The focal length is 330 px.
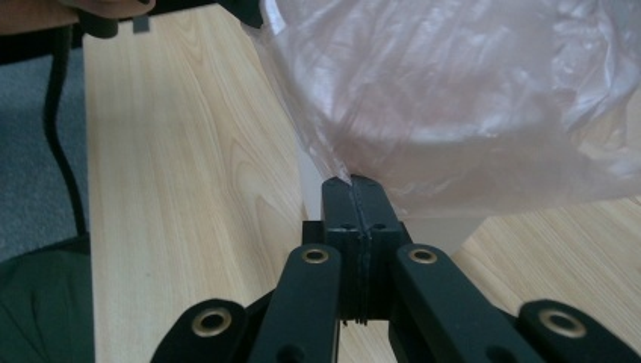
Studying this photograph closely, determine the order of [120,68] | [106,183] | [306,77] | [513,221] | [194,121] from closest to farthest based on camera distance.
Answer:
[306,77] < [513,221] < [106,183] < [194,121] < [120,68]

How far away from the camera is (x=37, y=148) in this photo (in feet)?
3.708

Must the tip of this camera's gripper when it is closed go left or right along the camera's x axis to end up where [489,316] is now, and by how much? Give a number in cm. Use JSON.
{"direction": "right", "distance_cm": 1.9}

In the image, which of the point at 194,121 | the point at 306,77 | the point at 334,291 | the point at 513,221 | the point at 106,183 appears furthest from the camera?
the point at 194,121

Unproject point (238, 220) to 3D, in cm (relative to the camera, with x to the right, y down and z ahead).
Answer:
(-6.3, 3.0, 25.7)

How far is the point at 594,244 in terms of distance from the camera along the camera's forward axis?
245mm

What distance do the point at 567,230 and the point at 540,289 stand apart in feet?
0.200

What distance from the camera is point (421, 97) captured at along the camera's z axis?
0.359ft

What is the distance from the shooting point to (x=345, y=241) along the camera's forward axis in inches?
3.20

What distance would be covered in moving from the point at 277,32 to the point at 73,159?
1.272m

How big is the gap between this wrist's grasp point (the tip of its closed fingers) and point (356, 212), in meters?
0.023

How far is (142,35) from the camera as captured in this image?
0.421m

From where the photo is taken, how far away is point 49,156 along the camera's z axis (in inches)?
43.63

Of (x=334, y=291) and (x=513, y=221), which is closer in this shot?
(x=334, y=291)

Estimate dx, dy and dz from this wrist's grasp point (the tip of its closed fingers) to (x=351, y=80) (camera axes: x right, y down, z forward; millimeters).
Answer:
(2, -43, 1)

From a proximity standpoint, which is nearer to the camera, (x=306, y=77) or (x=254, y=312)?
(x=254, y=312)

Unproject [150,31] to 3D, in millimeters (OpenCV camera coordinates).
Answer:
(-221, -199, 428)

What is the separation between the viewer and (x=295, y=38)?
126mm

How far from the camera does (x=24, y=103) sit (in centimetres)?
126.9

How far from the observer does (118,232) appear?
25.0 cm

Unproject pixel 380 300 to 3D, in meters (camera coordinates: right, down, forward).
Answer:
(0.015, 0.030, 0.082)

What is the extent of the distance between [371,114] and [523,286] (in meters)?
0.194

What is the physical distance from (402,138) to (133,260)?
21.8cm

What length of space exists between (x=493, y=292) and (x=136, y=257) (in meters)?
0.254

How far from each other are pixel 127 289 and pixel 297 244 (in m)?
0.120

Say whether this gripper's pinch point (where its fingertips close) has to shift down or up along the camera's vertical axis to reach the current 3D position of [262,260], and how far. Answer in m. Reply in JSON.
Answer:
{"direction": "down", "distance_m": 0.048}
